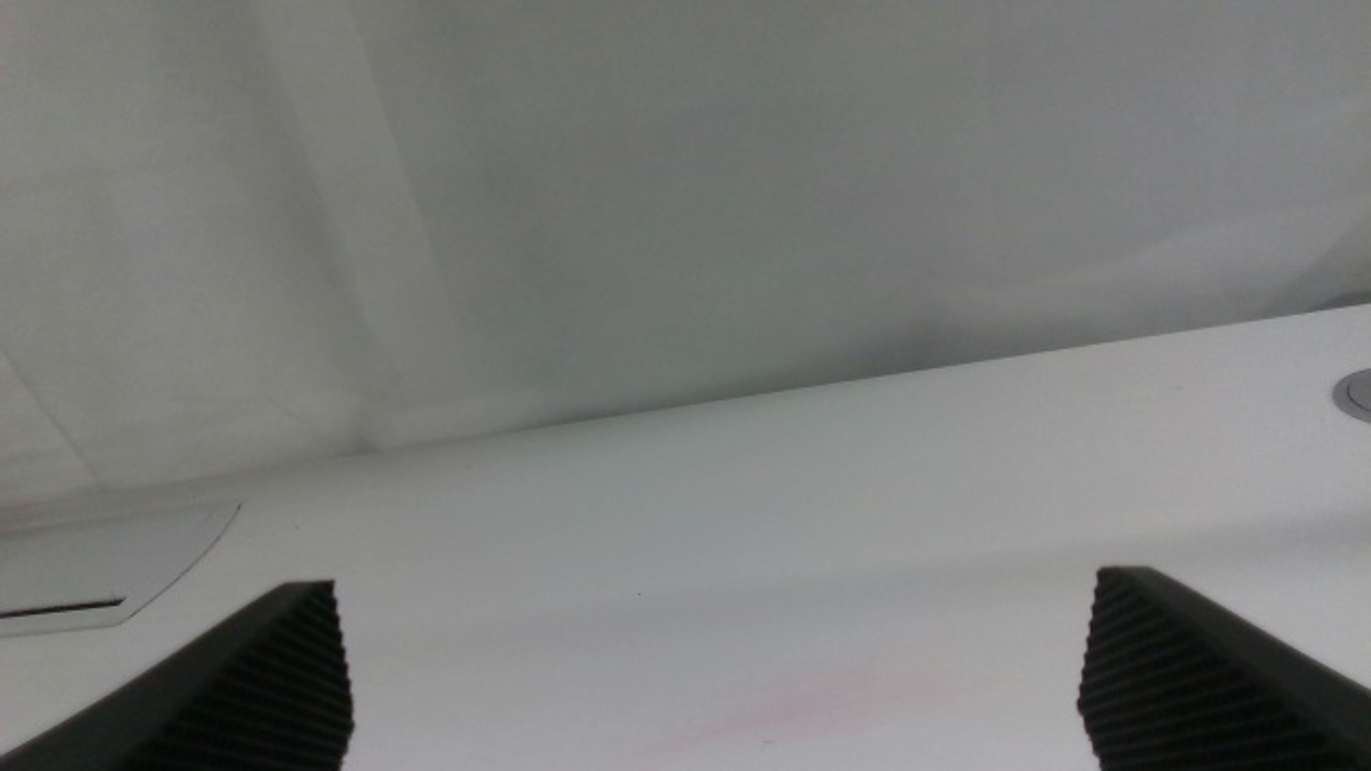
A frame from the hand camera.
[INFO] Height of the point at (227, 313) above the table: 113 millimetres
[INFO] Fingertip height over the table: 194 millimetres
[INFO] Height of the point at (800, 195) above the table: 115 millimetres
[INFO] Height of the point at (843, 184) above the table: 117 millimetres
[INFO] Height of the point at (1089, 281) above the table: 31 millimetres
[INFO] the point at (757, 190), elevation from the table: 123 millimetres
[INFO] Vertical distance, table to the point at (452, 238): 131 millimetres
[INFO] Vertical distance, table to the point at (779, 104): 169 millimetres
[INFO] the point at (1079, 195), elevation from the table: 84 millimetres
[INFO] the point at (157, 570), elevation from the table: 0 millimetres
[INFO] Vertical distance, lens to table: 274 millimetres
